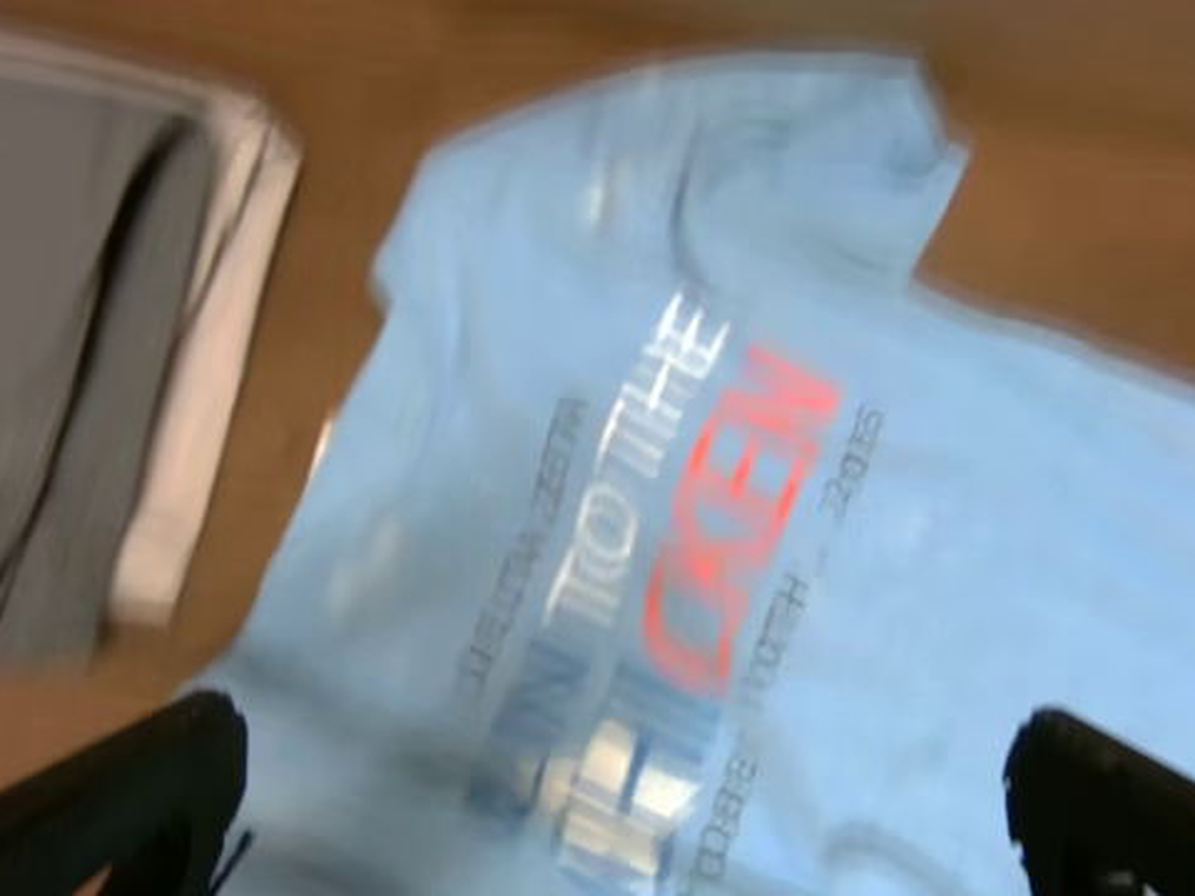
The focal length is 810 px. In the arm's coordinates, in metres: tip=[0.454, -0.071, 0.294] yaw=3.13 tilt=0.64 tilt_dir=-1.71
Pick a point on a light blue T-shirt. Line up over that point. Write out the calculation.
Light blue T-shirt: at (755, 518)
Going straight down, the gripper lands at: (570, 628)
Offset right in the image ≈ 0.090 m
Offset up in the image ≈ 0.054 m
Image right, in the arm's axes = (cos(yaw), sin(yaw)) = (cos(3.13), sin(3.13)) = (-1.000, 0.012)
Image up, in the arm's axes = (-sin(yaw), cos(yaw)) = (-0.012, -1.000)
Move = offset right * image right + offset up * image up = 0.090 * (-1.000, 0.012) + 0.054 * (-0.012, -1.000) = (-0.091, -0.053) m
New position = tip + move = (0.454, -0.071) + (-0.091, -0.053) = (0.363, -0.124) m
Distance to move = sqrt((-0.091)^2 + (-0.053)^2) = 0.105 m
Already lined up (within 0.02 m)? 0.105 >= 0.02, so no
